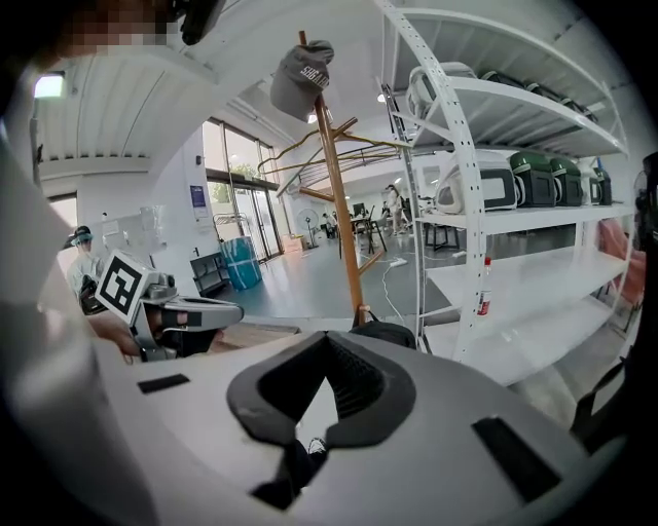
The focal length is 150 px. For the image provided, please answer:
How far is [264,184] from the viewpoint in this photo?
482.2 cm

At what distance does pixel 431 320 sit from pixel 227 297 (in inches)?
107.77

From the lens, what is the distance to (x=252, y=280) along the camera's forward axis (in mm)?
2552

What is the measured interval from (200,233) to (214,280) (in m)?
0.942

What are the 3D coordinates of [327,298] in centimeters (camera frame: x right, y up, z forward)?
(-2.2, -44.1, 165.7)

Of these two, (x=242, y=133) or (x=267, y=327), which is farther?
(x=242, y=133)

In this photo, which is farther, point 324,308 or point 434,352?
point 324,308

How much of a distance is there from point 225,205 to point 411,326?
4.346 m

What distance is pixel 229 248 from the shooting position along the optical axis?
7.654 ft

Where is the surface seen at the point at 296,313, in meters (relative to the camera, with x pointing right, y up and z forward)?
(-0.322, -0.548, 1.452)

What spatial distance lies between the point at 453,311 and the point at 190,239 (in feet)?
12.205

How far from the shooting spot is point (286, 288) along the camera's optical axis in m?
2.177

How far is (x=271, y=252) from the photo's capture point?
4826 mm

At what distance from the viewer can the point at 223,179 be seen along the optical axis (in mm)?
3254

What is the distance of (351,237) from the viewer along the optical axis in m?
0.415

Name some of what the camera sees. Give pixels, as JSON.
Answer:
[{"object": "grey cap", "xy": [301, 74]}]

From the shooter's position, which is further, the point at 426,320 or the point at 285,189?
the point at 426,320

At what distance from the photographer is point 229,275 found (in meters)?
2.489
